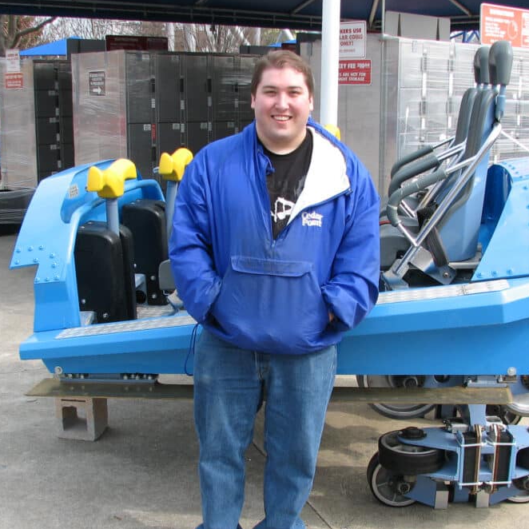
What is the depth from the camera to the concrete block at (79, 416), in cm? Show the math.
Edge pixels: (58, 419), (108, 419)
Actual size across the view ≈ 25.7 cm
Apparent size = 108 - 58 = 50 px
Focal length ≈ 820 px
Depth = focal length * actual size / apparent size = 820 * 25.7 / 50 = 421.5 cm
